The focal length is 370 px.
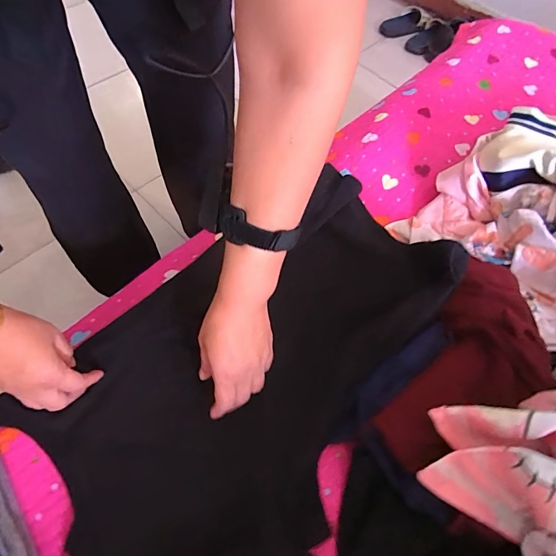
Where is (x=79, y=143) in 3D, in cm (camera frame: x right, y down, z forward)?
(-30.8, -21.0, 57.6)

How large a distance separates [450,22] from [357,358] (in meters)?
1.771

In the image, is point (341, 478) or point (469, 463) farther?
point (341, 478)

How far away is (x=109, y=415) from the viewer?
18.17 inches

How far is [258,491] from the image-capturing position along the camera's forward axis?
437 millimetres

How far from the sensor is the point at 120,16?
1.542 ft

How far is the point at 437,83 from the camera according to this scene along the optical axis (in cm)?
83.4

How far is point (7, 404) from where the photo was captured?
0.458m

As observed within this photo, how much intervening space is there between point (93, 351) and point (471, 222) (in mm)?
601

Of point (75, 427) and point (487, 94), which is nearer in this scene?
point (75, 427)

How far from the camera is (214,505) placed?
42.7cm

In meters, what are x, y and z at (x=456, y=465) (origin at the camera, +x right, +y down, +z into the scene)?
(0.175, 0.183, 0.372)

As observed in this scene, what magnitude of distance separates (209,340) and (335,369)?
0.585ft

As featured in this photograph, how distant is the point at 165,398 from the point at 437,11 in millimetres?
2201

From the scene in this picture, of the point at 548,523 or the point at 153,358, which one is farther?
the point at 153,358

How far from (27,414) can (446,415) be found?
472mm

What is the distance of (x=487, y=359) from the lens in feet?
1.472

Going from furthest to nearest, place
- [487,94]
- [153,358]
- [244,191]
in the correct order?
1. [487,94]
2. [153,358]
3. [244,191]

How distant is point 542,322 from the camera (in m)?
0.497

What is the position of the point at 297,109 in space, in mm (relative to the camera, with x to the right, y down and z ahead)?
(14, -119, 258)

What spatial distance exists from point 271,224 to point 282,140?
74mm

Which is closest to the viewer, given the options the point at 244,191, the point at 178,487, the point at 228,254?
the point at 244,191

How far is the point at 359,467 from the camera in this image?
0.446 meters
